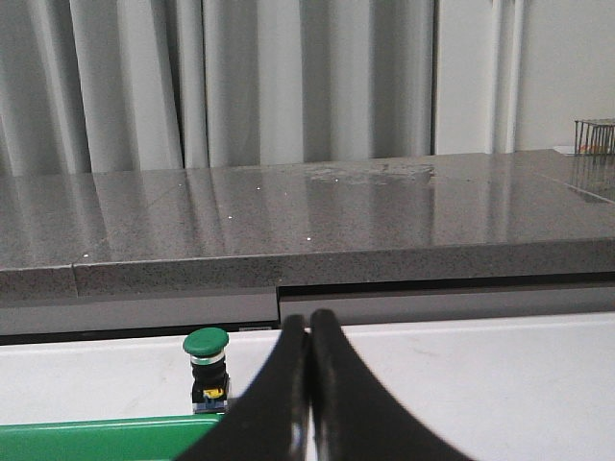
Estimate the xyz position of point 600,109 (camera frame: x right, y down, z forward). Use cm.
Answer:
(67.8, -25.3, 109.6)

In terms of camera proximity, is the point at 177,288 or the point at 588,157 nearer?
the point at 177,288

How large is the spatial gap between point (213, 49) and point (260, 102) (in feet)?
0.512

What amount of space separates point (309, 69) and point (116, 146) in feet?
1.619

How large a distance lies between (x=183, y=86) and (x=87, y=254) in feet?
2.048

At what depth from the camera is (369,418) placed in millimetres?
70

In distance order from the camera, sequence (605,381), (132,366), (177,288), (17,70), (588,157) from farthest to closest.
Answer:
(17,70)
(588,157)
(177,288)
(132,366)
(605,381)

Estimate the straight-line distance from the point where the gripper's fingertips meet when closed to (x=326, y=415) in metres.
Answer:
0.041

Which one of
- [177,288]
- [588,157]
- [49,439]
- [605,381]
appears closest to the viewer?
[49,439]

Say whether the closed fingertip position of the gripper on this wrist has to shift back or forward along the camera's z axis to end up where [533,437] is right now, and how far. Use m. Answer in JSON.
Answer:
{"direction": "forward", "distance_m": 0.262}

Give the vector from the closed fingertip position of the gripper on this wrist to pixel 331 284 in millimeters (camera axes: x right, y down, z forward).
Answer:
(28, 45, 440)

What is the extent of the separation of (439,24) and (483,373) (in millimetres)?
839

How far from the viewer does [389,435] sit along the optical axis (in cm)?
6.5

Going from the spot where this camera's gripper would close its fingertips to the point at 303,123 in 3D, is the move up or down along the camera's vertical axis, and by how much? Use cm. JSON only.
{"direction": "up", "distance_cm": 25.4}

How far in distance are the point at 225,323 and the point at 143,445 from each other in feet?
0.659

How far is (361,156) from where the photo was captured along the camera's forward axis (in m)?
1.131

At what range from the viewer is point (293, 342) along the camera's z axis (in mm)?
96

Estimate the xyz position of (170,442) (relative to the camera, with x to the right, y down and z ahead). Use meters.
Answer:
(-0.106, 0.177, 0.378)

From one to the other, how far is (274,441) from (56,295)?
0.554 meters

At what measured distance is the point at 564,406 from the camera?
41.1 centimetres

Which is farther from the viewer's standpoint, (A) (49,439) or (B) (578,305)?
(B) (578,305)

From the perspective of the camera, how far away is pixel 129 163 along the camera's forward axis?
3.808 feet

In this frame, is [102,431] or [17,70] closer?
[102,431]

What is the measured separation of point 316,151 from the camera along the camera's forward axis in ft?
3.750

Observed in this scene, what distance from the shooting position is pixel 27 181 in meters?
1.073

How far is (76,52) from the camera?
3.476 ft

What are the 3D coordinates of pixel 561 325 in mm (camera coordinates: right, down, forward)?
(292, 120, 543)
